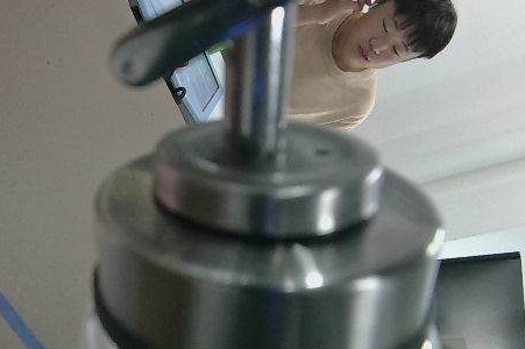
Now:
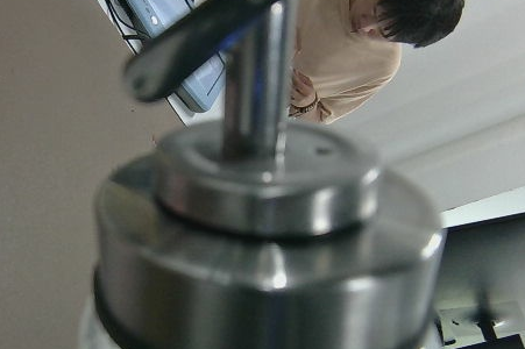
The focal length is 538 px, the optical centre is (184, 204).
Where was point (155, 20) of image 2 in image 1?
hidden
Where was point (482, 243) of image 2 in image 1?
[442, 279]
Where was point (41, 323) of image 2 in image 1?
[72, 298]
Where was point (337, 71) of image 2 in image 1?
[312, 106]
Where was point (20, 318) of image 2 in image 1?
[56, 290]
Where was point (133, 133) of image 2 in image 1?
[151, 134]
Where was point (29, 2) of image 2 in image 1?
out of view
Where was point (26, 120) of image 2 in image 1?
[69, 107]
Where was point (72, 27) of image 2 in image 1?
[109, 27]
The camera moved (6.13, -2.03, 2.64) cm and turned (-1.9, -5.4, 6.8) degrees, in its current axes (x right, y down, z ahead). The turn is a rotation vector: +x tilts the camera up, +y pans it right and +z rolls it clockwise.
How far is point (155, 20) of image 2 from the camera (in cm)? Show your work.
Same point in image 1: hidden, so can't triangulate
Estimated depth ≈ 86.6 cm
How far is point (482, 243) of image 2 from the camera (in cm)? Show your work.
Same point in image 1: (442, 279)
Lens distortion: small
Corrected for the turn = (442, 279) rotated by (1.9, 5.4, -6.8) degrees = (513, 229)
Shift in x = 513 - 482 = 31 px
Pixels from centre = 513 - 184 = 329 px
Depth = (focal length * move right - pixels from centre * move ahead) / shift = (538 * 6.13 - 329 * 2.64) / 31 = (3297.94 - 868.56) / 31 = 2429.38 / 31 = 78.4 cm
